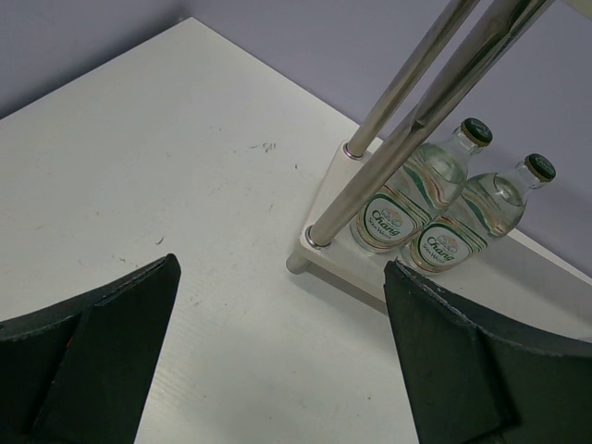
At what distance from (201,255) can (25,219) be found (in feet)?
0.56

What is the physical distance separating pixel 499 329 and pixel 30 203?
1.354 feet

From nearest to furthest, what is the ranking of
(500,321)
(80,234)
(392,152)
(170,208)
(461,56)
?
(500,321), (461,56), (392,152), (80,234), (170,208)

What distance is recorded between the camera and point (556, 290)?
492 millimetres

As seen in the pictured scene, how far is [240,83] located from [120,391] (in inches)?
21.31

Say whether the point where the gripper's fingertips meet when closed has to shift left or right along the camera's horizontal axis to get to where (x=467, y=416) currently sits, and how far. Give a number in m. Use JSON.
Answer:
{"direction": "right", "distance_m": 0.044}

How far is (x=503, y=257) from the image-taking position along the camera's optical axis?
0.49 meters

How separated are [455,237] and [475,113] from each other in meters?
0.29

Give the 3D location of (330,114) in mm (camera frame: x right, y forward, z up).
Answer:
(61, 615, 187)

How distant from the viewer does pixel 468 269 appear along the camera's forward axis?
0.45 meters

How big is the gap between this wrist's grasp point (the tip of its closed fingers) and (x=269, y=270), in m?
0.27

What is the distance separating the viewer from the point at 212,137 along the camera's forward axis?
1.604 feet

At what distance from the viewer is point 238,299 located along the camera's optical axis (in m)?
0.38

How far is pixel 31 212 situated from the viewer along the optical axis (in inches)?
13.76

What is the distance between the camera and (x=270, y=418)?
0.33m

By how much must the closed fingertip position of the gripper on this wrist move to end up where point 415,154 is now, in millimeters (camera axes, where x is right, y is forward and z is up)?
(115, 176, 81)

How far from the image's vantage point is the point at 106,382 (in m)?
0.09

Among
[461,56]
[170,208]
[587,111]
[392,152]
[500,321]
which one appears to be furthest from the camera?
[587,111]

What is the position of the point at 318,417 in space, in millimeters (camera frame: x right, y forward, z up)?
(23, 349, -187)

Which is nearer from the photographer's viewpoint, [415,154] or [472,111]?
[415,154]

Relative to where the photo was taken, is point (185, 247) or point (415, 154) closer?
point (415, 154)

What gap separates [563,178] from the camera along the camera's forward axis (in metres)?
0.56

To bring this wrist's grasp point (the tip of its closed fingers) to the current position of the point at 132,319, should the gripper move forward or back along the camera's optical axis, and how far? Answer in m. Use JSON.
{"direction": "back", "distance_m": 0.041}

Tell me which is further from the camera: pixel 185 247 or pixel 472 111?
pixel 472 111

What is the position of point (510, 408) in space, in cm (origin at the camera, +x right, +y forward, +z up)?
(3.9, 6.4, -3.3)

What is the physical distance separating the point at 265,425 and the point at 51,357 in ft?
0.98

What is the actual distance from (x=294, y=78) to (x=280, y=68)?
0.03 meters
